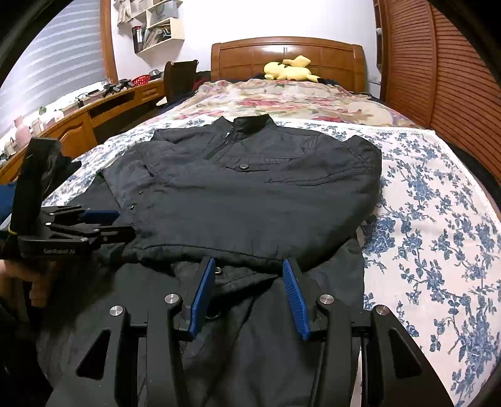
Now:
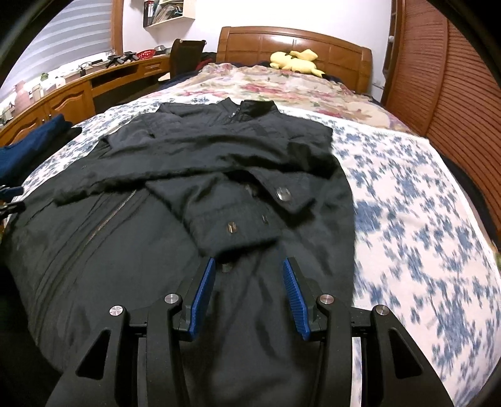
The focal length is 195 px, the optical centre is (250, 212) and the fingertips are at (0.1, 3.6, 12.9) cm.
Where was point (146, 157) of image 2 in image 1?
[139, 189]
